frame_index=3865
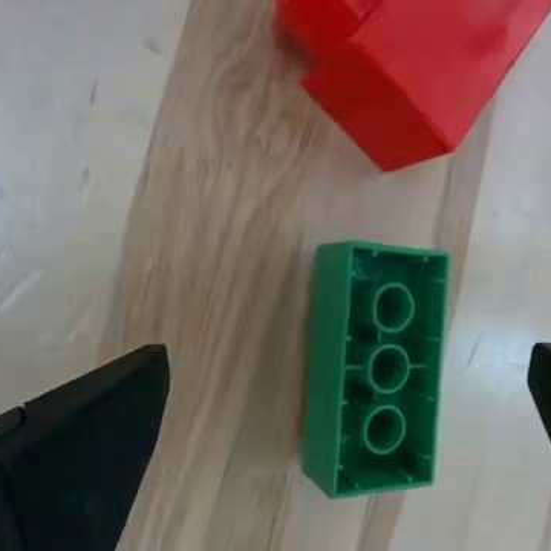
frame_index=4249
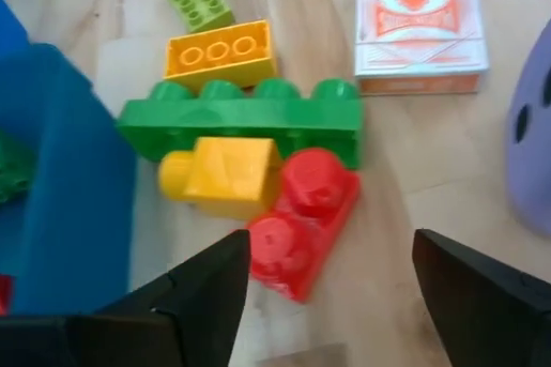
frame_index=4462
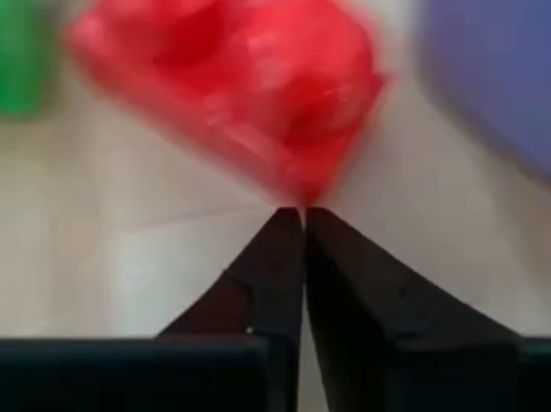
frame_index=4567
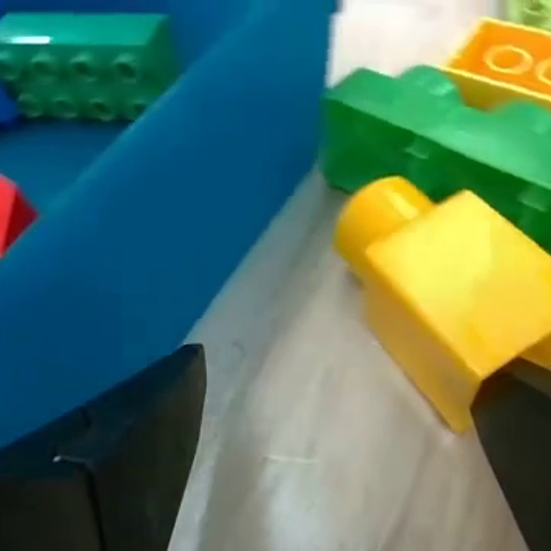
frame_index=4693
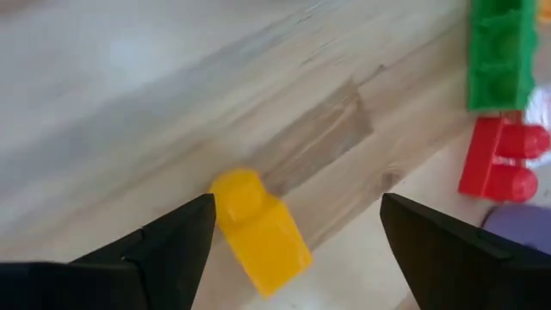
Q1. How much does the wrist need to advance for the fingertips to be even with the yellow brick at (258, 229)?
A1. 1.4 centimetres

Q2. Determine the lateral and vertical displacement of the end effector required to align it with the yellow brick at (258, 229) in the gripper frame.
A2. left: 1.9 centimetres, then down: 2.0 centimetres

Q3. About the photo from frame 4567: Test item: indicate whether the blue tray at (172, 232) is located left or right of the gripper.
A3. left

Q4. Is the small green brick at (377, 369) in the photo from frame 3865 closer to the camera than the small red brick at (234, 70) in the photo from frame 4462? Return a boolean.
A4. false

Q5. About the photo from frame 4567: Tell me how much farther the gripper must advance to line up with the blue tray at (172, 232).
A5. 0.9 centimetres

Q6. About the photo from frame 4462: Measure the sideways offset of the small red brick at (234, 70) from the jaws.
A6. left: 1.5 centimetres

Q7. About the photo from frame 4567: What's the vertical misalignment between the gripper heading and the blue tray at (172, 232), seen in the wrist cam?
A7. up: 2.8 centimetres

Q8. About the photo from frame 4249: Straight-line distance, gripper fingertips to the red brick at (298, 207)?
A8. 3.8 centimetres

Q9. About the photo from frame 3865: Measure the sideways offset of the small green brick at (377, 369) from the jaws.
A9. right: 0.7 centimetres

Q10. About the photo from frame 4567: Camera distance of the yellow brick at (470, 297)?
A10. 9.9 centimetres

